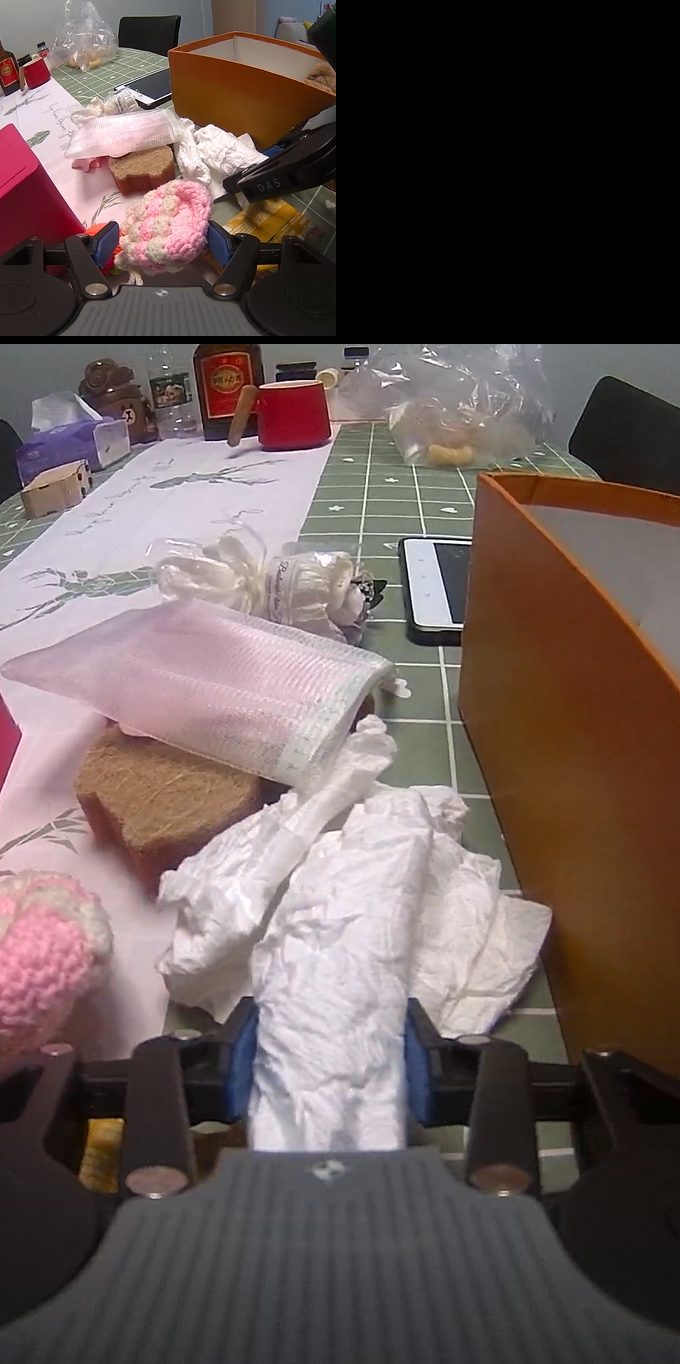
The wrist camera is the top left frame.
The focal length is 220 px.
Along the optical axis, what's the offset from point (18,223) to the yellow packet at (269,221) (centimetres)? No need to be exact. Answer: 4
The yellow packet at (269,221) is how far from point (307,104) (centimetres)? No need to be exact. Answer: 14
Which is farther out, point (275,258) or point (233,88)? Answer: point (233,88)
Point (126,320) vs point (51,76), which is nearer the lens? Answer: point (126,320)
